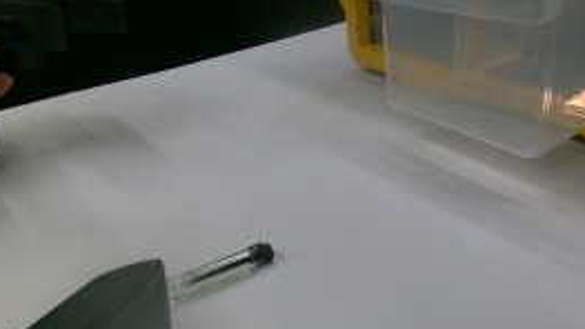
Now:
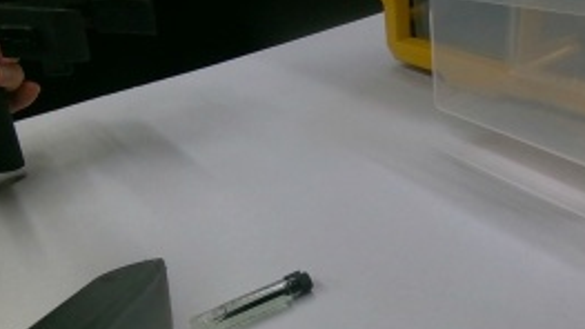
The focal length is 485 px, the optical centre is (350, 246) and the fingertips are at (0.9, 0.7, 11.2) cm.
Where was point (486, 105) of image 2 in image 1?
[435, 104]
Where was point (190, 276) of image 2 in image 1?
[161, 250]
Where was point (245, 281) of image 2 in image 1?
[213, 253]
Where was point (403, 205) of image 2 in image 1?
[359, 190]
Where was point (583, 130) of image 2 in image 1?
[512, 123]
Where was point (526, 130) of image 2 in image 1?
[467, 124]
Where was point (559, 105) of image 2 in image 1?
[493, 102]
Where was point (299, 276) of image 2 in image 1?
[261, 247]
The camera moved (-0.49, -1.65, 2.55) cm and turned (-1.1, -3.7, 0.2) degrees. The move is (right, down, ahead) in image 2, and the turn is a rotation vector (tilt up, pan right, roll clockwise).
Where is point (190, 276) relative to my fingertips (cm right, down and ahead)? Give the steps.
In image 1: (161, 250)
Lens distortion: small
Corrected for the turn = (161, 250) rotated by (1.1, 3.7, -0.2) degrees = (196, 241)
Parallax in y = 241 - 276 = -35 px
Pixels from centre = 241 - 246 = -5 px
Depth = (focal length × move down - pixels from centre × move ahead) / parallax = (485 × (-1.65) - (-5) × 2.55) / (-35) = (-800.25 - (-12.75)) / (-35) = -787.5 / (-35) = 22.5 cm
Right of the camera = (x - centre x) × depth / focal length = (190 - 350) × 22.5 / 485 = -7.4 cm
Down from the camera = (y - centre y) × depth / focal length = (276 - 246) × 22.5 / 485 = 1.4 cm
Offset = (right, down, depth) - fingertips = (-7.4, 1.4, 22.5) - (0.9, 0.7, 11.2) = (-8.3, 0.7, 11.3) cm
Between the fingers? no
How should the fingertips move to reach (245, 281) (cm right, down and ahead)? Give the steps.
In image 1: (213, 253)
Lens distortion: small
Corrected for the turn = (213, 253) rotated by (1.1, 3.7, -0.2) degrees = (246, 244)
Parallax in y = 244 - 281 = -37 px
Pixels from centre = 244 - 246 = -2 px
Depth = (focal length × move down - pixels from centre × move ahead) / parallax = (485 × (-1.65) - (-2) × 2.55) / (-37) = (-800.25 - (-5.1)) / (-37) = -795.15 / (-37) = 21.5 cm
Right of the camera = (x - centre x) × depth / focal length = (245 - 350) × 21.5 / 485 = -4.7 cm
Down from the camera = (y - centre y) × depth / focal length = (281 - 246) × 21.5 / 485 = 1.6 cm
Offset = (right, down, depth) - fingertips = (-4.7, 1.6, 21.5) - (0.9, 0.7, 11.2) = (-5.6, 0.9, 10.3) cm
Between the fingers? no
